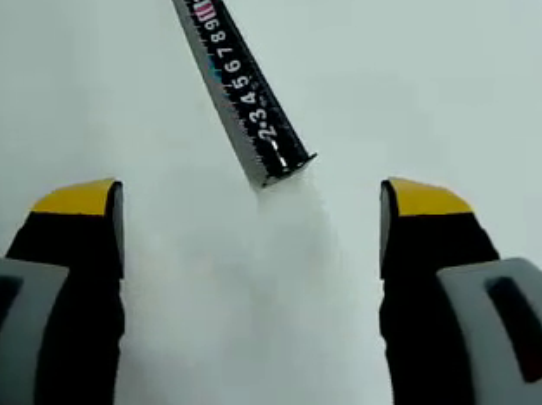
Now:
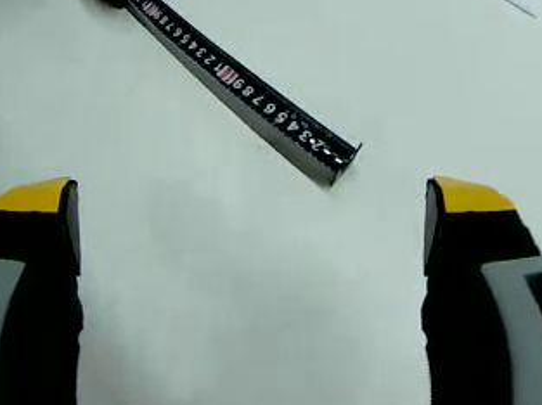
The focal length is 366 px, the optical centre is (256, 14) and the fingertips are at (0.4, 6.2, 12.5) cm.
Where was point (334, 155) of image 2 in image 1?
[281, 153]
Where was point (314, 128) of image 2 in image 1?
[271, 110]
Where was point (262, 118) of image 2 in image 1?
[217, 75]
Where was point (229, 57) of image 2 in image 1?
out of view
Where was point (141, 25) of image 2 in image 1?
out of view
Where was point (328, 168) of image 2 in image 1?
[264, 168]
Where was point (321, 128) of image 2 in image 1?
[279, 113]
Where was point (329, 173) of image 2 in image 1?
[263, 175]
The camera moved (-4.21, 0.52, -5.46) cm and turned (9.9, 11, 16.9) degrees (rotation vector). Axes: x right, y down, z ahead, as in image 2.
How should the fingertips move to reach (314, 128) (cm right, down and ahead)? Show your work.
Same point in image 1: (271, 110)
Lens distortion: small
With the camera's turn undone = (271, 110) rotated by (-9.9, -11, -16.9) degrees = (239, 183)
Disparity in x = 239 - 314 = -75 px
Pixels from centre = 239 - 256 = -17 px
Depth = (focal length · move right - pixels from centre · move ahead) / disparity = (366 · (-4.21) - (-17) · (-5.46)) / (-75) = (-1540.86 - 92.82) / (-75) = -1633.68 / (-75) = 21.8 cm
Right of the camera ≈ 3.5 cm
Down from the camera ≈ 7.1 cm
From the fingertips = (right, down, depth) - fingertips = (3.5, 7.1, 21.8) - (0.4, 6.2, 12.5) = (3.1, 0.9, 9.3) cm
If I closed now, would that point be between the fingertips? no
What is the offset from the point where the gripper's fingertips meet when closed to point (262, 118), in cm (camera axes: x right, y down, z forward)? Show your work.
Same point in image 1: (217, 75)
Lens distortion: small
With the camera's turn undone = (217, 75) rotated by (-9.9, -11, -16.9) degrees = (172, 166)
Disparity in x = 172 - 262 = -90 px
Pixels from centre = 172 - 256 = -84 px
Depth = (focal length · move right - pixels from centre · move ahead) / disparity = (366 · (-4.21) - (-84) · (-5.46)) / (-90) = (-1540.86 - 458.64) / (-90) = -1999.5 / (-90) = 22.2 cm
Right of the camera ≈ 0.3 cm
Down from the camera ≈ 6.5 cm
From the fingertips = (right, down, depth) - fingertips = (0.3, 6.5, 22.2) - (0.4, 6.2, 12.5) = (-0.1, 0.3, 9.7) cm
If I closed now, would that point be between the fingertips? no
